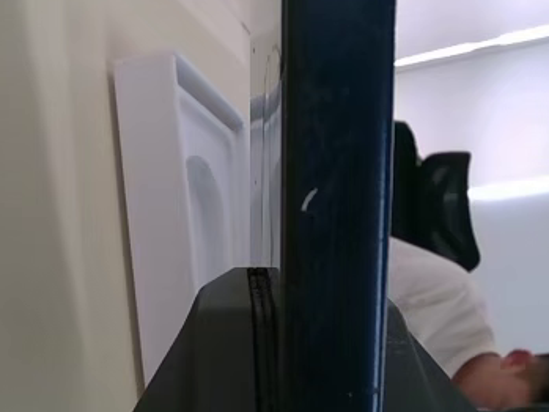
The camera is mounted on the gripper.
For point x=143, y=235 and point x=55, y=302, how much farther from the camera is the first in mm?
51
What's the straight distance from the phone seen at x=338, y=88 over to point x=46, y=40 in mm?
146
Compare the depth of the phone seen at x=338, y=88 and point x=46, y=40. Which is farther?
point x=46, y=40
Camera-to-point x=169, y=104 range in mm?
218
I need to know: is point x=11, y=115 nearer the camera than point x=191, y=324 is? Yes or no?
no
If I'm looking through this camera, how far away is point x=474, y=368 in mm?
967
